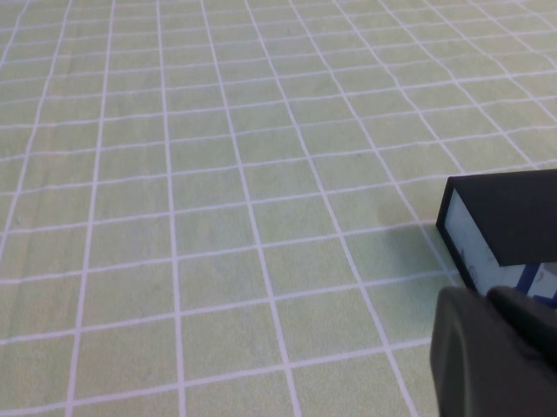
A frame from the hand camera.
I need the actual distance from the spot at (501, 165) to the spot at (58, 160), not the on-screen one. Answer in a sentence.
It's about 31.8cm.
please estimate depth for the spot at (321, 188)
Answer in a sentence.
The camera is 35.5cm from the spot at (321, 188).
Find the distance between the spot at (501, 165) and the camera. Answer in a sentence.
The camera is 36.9cm from the spot at (501, 165).
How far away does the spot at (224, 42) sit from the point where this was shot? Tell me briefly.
Looks like 53.6cm.
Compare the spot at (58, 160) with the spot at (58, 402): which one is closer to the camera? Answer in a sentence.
The spot at (58, 402) is closer to the camera.
